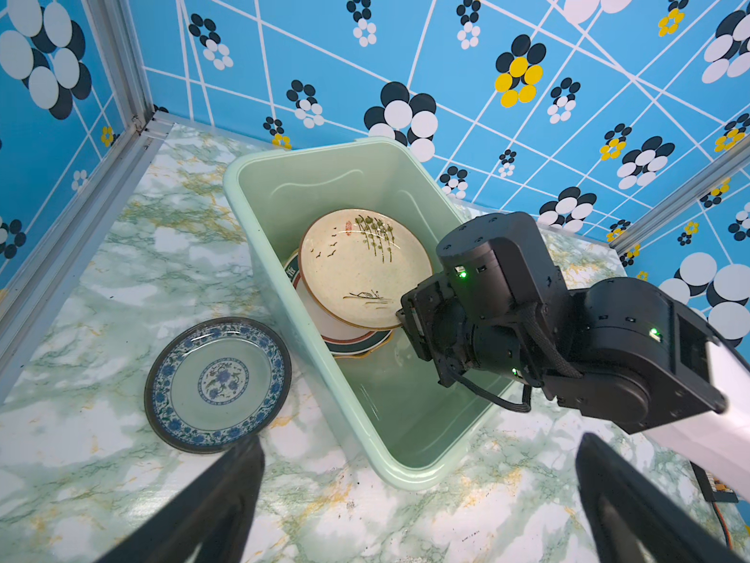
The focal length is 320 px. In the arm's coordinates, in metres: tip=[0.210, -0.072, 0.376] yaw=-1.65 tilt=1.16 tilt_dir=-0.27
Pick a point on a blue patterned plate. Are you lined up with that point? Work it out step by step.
Blue patterned plate: pixel (218, 378)
Spot straight below the gripper: (285, 510)
Offset right in the image: about -0.109 m
Offset up in the image: about 0.124 m
Image right, in the arm's axes = (cos(yaw), sin(yaw)) = (cos(-1.65), sin(-1.65)) = (-0.079, -0.997)
Image up, in the arm's axes = (-sin(yaw), cos(yaw)) = (0.997, -0.079)
Move = offset right * image right + offset up * image up = -0.109 * (-0.079, -0.997) + 0.124 * (0.997, -0.079) = (0.132, 0.099) m
Target = tip + move = (0.210, -0.072) + (0.132, 0.099) = (0.342, 0.027) m
Distance to move = sqrt(0.132^2 + 0.099^2) = 0.165 m
Lined up (within 0.02 m)? 0.165 >= 0.02, so no
